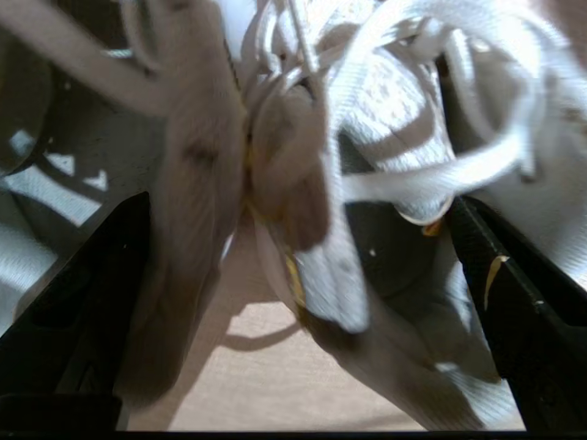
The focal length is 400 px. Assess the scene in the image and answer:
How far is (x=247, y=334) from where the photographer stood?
25.4 cm

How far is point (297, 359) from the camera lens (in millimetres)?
260

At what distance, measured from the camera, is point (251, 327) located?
25.3 cm

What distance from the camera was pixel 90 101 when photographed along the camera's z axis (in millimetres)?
138

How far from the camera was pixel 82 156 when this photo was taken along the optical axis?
140 mm

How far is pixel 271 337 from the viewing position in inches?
10.08

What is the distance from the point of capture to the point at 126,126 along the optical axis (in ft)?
0.46

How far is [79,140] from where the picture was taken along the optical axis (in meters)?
0.14

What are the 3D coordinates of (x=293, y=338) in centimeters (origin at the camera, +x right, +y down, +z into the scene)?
(0.0, 7.8, 25.8)

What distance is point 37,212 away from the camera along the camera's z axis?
14.2cm
